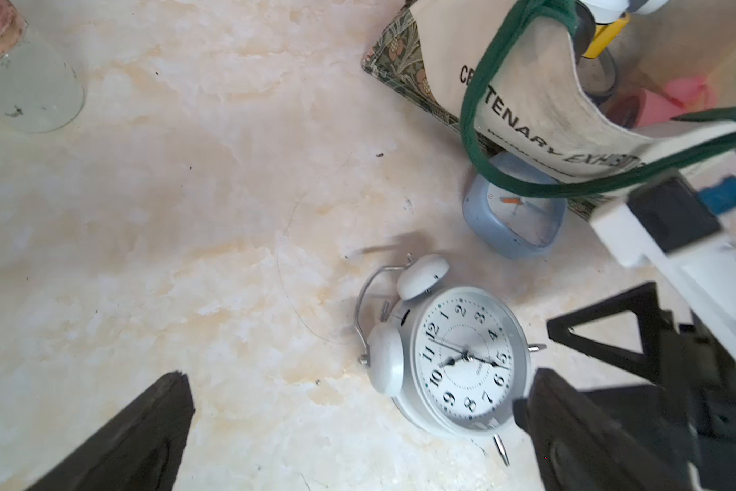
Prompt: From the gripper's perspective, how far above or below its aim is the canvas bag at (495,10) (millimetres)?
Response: Just 83 mm up.

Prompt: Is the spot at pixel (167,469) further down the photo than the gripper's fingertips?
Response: Yes.

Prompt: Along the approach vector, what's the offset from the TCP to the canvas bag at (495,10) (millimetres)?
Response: Approximately 217 mm.

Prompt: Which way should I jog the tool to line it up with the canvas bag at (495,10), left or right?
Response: Right for the canvas bag at (495,10).

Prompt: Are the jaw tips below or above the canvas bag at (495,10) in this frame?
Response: The jaw tips appear below the canvas bag at (495,10) in the frame.

